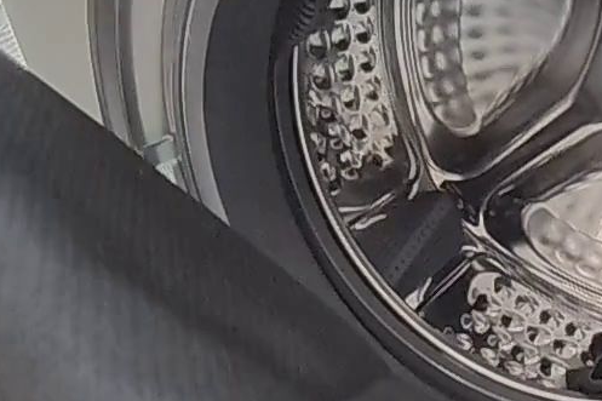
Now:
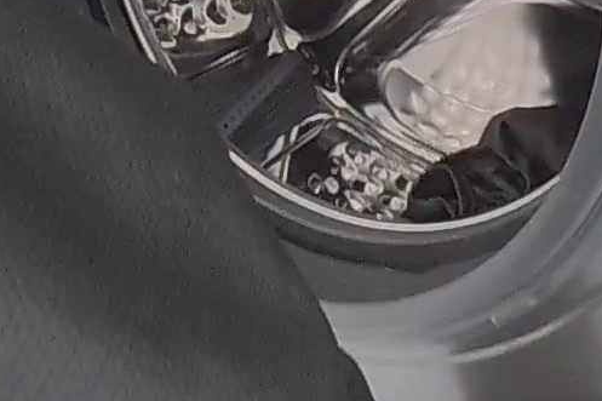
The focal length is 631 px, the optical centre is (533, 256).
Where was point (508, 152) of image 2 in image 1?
out of view
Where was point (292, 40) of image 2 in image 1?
[438, 179]
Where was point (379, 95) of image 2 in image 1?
[524, 233]
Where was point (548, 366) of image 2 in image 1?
out of view
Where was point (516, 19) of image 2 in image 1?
out of view
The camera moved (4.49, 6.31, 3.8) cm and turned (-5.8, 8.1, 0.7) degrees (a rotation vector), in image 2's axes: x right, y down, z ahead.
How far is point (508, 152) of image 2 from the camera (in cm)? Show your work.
Same point in image 1: out of view, so can't triangulate
Depth by eye ~ 34.7 cm
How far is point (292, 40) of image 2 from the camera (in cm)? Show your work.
Same point in image 1: (438, 179)
Lens distortion: too large to triangulate
Depth by eye ~ 54.7 cm
